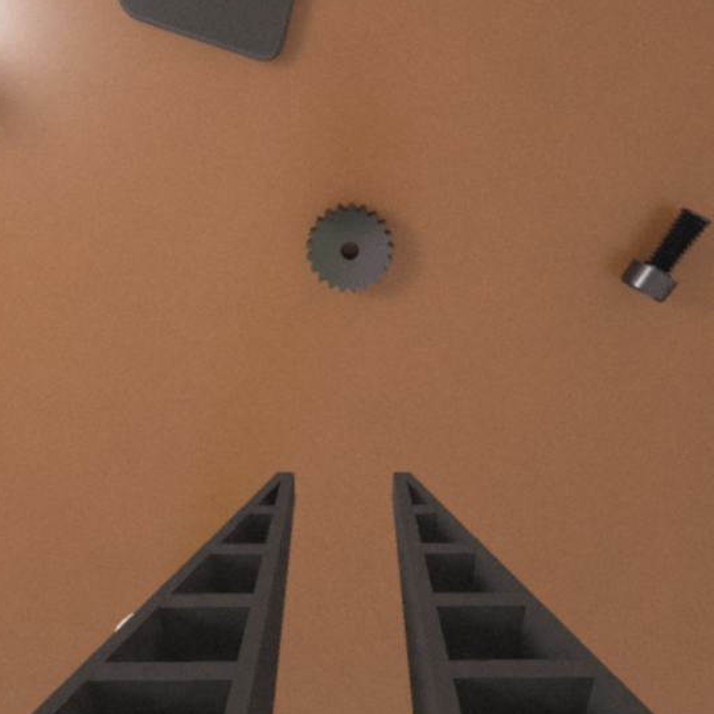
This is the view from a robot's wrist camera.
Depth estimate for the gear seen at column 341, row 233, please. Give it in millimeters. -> 282 millimeters
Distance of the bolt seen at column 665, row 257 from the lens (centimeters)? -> 28.3 centimeters
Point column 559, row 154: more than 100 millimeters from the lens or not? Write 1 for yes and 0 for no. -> 1
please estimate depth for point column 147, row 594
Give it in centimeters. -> 39.5 centimeters
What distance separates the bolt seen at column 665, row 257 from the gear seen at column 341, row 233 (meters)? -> 0.162 meters
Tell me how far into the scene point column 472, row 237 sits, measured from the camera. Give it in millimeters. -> 296 millimeters
